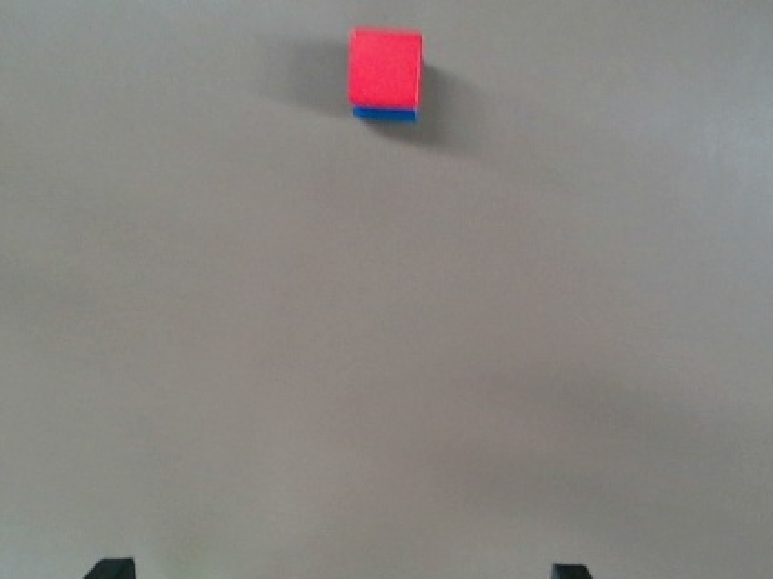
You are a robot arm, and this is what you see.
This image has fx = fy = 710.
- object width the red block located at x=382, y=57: 50 mm.
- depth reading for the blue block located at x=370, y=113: 542 mm.
